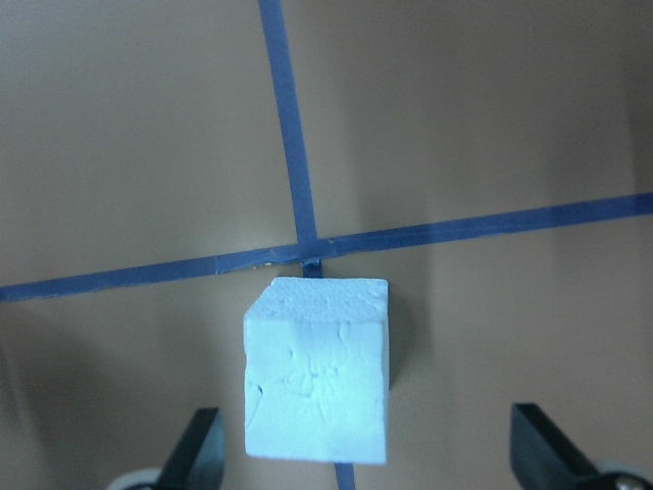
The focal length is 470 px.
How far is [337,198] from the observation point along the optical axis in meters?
0.227

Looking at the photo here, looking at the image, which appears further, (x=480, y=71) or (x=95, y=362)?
(x=95, y=362)

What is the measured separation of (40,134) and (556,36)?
251mm

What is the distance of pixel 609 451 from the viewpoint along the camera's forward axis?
0.760 ft

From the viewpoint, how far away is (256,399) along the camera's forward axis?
18.4 cm

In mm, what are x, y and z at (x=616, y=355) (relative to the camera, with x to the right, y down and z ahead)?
(134, 54, 223)

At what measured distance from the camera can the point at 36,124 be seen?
0.240 metres

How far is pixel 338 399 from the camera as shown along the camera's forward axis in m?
0.181

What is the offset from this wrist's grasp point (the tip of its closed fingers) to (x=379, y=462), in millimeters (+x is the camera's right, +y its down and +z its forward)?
(7, 26, 24)

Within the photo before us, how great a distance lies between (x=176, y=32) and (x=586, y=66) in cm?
18.6

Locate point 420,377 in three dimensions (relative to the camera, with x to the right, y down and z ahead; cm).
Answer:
(4.4, 6.8, 23.7)

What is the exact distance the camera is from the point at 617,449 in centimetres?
23.1

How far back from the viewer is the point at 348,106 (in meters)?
0.218

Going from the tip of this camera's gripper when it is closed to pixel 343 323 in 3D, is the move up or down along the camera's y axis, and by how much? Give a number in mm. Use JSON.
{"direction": "up", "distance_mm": 30}

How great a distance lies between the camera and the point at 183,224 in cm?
24.0

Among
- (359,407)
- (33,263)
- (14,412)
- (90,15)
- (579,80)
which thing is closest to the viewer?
(359,407)

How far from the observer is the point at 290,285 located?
21.8 centimetres

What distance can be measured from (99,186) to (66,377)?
112mm

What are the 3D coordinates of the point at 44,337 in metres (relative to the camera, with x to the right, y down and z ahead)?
(-0.161, 0.053, 0.262)

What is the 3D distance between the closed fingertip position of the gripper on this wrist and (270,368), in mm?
42

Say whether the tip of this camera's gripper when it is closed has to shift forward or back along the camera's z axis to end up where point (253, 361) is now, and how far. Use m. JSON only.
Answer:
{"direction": "forward", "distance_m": 0.022}

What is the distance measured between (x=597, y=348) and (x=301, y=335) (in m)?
0.145

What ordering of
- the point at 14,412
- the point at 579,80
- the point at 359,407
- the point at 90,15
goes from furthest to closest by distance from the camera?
the point at 14,412, the point at 90,15, the point at 579,80, the point at 359,407

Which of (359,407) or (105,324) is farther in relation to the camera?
(105,324)

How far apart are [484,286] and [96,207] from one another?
199mm

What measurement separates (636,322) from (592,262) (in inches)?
1.39
